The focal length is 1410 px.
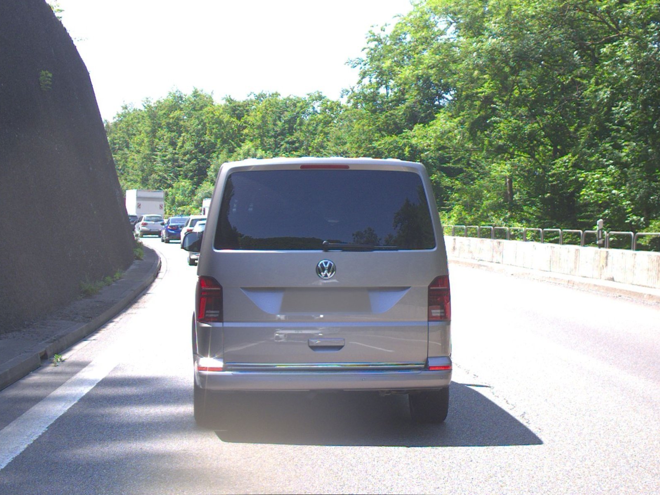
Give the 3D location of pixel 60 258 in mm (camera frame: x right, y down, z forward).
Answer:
(-4143, 171, 21721)

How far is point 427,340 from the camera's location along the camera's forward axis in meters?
9.39

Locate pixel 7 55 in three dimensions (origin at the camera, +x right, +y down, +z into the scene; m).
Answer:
(-5.03, -2.96, 21.96)

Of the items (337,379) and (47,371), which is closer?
(337,379)

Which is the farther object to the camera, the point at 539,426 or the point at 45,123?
the point at 45,123

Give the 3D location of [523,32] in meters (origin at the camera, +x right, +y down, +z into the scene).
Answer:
(7.51, -8.29, 55.02)

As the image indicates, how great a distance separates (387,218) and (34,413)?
3.51 metres

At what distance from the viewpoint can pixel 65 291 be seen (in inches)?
835

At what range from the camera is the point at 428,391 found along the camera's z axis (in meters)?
9.37

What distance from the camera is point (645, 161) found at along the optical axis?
47.0m

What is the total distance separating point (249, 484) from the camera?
331 inches

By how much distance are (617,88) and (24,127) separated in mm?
28820

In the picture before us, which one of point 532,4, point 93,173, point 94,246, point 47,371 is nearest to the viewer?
point 47,371

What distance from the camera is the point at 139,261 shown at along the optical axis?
37454mm

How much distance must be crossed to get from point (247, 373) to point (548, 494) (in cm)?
230

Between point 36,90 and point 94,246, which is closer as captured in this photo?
point 36,90

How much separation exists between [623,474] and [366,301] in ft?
6.54

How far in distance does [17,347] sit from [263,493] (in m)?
8.02

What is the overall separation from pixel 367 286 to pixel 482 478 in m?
1.55

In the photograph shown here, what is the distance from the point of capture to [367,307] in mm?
9379

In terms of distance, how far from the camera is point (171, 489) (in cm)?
805

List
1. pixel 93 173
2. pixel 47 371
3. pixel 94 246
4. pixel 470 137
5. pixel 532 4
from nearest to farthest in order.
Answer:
pixel 47 371 < pixel 94 246 < pixel 93 173 < pixel 532 4 < pixel 470 137

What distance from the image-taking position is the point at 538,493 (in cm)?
803
